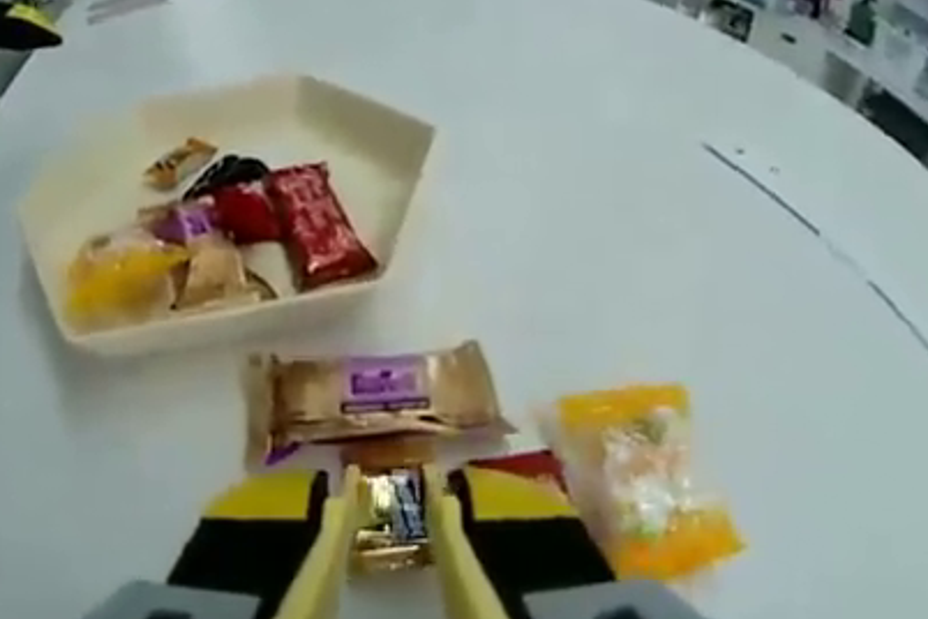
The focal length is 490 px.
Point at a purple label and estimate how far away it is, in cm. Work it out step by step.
Pixel: (382, 384)
Endpoints: (346, 386), (424, 382)
Size in the image = sqrt((424 - 346)^2 + (386 - 382)^2) = 78 px
Actual size ≈ 2.5 cm
Depth = focal length * actual size / size in the image = 490 * 2.5 / 78 = 15.7 cm
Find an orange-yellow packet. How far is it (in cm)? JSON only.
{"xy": [622, 437], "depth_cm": 13.7}
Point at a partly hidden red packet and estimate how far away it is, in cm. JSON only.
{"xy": [324, 245], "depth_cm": 19.9}
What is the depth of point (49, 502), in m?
0.125
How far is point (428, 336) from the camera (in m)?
0.191
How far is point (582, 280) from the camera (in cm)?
21.5
